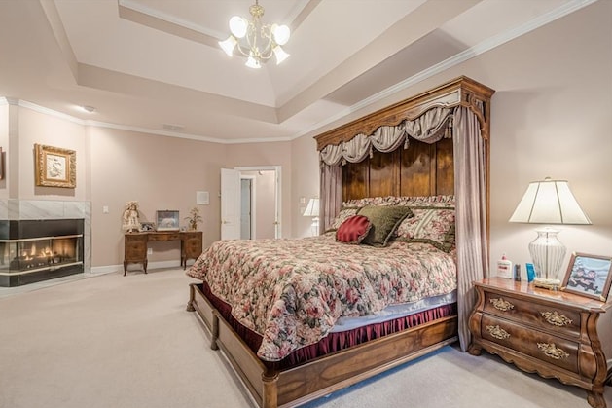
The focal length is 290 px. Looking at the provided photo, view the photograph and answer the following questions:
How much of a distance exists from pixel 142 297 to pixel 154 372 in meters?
2.05

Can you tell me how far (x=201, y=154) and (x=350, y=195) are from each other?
12.1ft

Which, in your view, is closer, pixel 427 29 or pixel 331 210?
pixel 427 29

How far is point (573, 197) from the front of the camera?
2.04 metres

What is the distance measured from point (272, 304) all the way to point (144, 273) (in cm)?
463

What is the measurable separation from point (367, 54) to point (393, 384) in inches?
130

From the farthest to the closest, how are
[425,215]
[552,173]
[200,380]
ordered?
[425,215]
[552,173]
[200,380]

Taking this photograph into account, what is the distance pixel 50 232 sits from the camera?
4.77 metres

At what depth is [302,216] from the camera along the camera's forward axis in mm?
5873

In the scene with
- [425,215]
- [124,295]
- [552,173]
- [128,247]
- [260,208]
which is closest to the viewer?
[552,173]

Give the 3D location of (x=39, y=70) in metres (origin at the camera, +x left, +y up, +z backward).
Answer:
(3.19, 1.59, -3.46)

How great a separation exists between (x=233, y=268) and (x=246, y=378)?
819 mm

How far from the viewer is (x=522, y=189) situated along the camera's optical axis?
2503 millimetres

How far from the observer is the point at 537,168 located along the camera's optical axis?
95.4 inches

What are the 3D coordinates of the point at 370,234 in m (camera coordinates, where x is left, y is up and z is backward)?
(-0.69, -0.32, -3.12)

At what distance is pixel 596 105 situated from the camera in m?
2.12

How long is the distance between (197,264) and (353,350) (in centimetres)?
199

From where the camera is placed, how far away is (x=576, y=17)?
2225 millimetres

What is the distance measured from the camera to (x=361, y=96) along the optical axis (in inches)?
163

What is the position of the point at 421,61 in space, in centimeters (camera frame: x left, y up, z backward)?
(-124, 153, -314)

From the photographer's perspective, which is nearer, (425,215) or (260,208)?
(425,215)

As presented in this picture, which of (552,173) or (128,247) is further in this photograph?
(128,247)

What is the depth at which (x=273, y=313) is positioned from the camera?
1.55 meters
